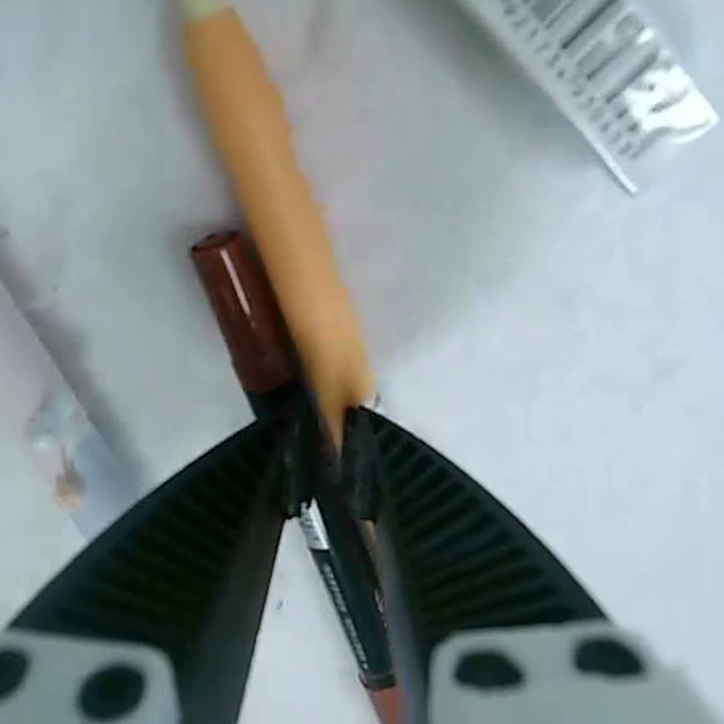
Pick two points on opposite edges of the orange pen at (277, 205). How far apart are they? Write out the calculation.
Physical span ≈ 1.2 cm
Opposite edges: (243, 219), (311, 193)
Span in the image = √((311 - 243)² + (219 - 193)²) = 73 px
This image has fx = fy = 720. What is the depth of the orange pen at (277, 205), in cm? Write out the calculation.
Distance from the camera = focal length · physical span / span in the image = 720 · 1.2 / 73 = 11.8 cm
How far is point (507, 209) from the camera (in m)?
0.132
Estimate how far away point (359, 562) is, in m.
0.151
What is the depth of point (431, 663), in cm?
8.0
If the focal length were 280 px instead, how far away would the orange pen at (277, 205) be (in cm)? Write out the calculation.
Distance from the camera = focal length · physical span / span in the image = 280 · 1.2 / 73 = 4.6 cm
